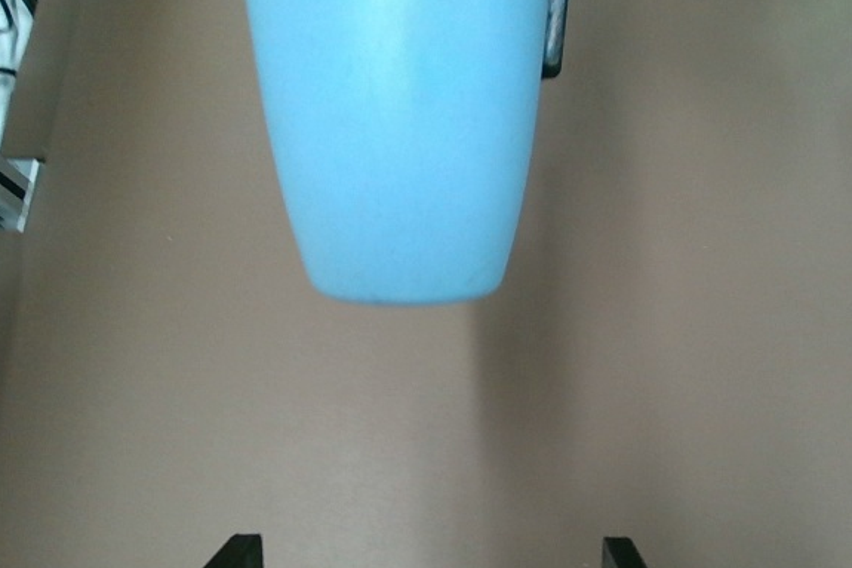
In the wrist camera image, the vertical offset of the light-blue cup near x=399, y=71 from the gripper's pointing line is 130 mm up.
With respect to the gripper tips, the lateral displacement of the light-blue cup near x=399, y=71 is 8 mm to the left.
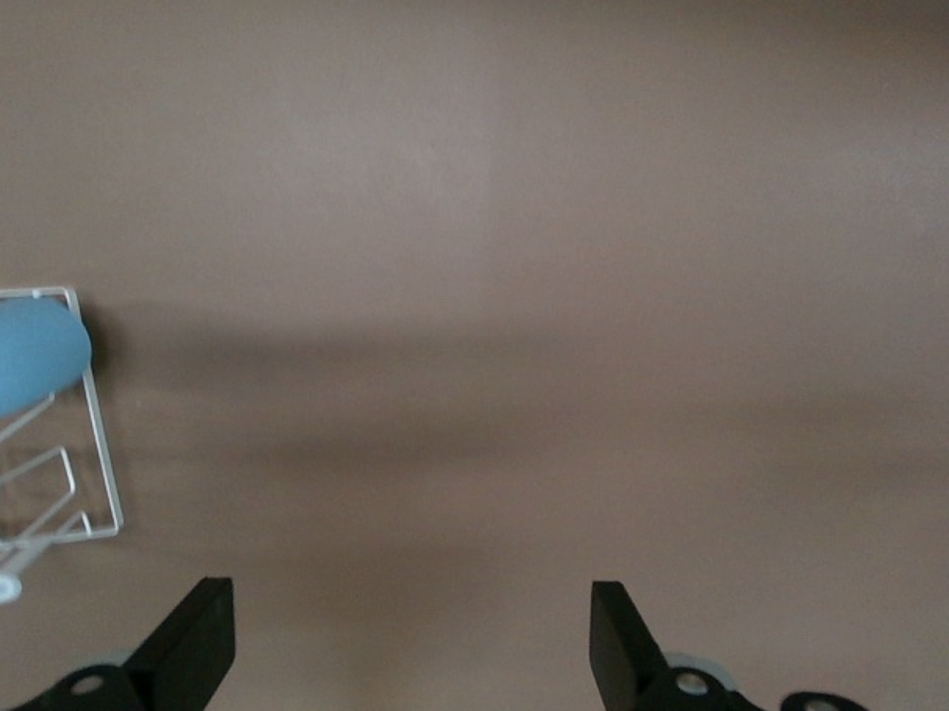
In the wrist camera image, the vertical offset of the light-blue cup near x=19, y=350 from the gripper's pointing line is 47 mm up.
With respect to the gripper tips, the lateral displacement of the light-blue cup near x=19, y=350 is 296 mm to the left.
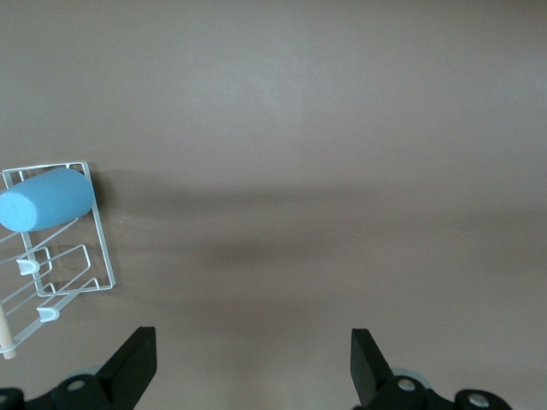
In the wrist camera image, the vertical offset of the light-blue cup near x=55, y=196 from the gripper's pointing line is 53 mm up.
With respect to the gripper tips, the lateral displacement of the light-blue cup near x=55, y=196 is 293 mm to the left.
